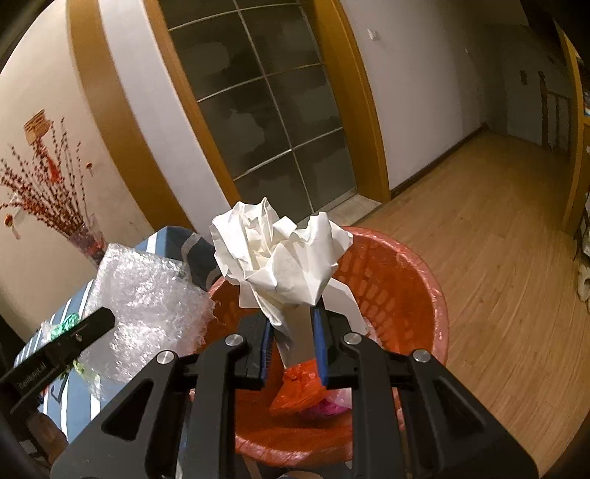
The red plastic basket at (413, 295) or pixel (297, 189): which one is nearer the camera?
The red plastic basket at (413, 295), it seems.
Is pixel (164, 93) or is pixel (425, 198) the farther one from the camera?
Pixel (425, 198) is the farther one.
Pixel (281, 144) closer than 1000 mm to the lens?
no
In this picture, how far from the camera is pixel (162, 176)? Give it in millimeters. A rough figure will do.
800 mm.
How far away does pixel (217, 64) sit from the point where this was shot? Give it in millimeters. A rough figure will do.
Close to 919 mm.
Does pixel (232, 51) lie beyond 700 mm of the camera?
yes
